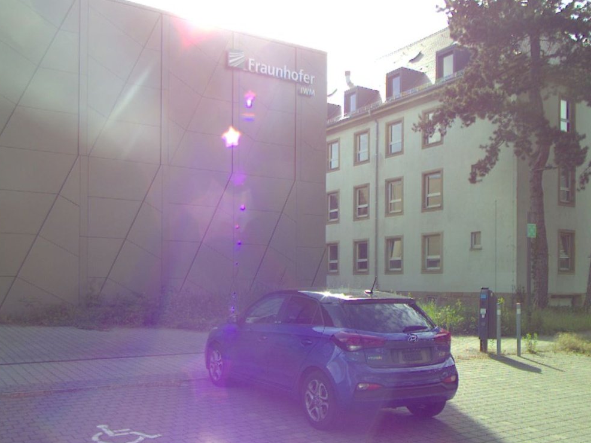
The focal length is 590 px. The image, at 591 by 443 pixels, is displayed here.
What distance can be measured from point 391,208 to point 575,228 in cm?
982

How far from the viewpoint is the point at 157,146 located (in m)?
19.5

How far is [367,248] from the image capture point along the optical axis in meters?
38.5

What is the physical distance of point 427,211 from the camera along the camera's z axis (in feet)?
114

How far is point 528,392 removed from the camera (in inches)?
339

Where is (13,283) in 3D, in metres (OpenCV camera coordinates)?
(-8.25, 1.72, 16.43)

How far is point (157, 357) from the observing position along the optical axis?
10371 millimetres

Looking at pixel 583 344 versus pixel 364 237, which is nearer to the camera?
pixel 583 344

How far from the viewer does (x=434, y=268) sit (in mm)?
34066

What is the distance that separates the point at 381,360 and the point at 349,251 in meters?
33.7

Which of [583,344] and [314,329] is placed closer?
[314,329]

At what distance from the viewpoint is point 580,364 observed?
1145cm

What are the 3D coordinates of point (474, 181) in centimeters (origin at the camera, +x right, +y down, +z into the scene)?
(926, -194, 3234)

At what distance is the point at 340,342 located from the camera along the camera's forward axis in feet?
20.4

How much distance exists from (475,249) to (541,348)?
18766 millimetres

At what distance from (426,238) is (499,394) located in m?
32.6

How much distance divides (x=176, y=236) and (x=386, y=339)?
14.3 metres

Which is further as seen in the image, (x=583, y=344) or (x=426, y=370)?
(x=583, y=344)

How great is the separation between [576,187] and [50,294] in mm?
28272

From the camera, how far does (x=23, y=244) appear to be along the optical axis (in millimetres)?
16703

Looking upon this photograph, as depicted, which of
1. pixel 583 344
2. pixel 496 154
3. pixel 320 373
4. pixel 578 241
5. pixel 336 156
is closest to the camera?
pixel 320 373

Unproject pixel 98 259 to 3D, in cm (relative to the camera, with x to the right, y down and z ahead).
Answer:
(-622, 113, 1802)

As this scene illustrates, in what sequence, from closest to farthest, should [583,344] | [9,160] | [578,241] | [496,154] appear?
[583,344], [9,160], [496,154], [578,241]
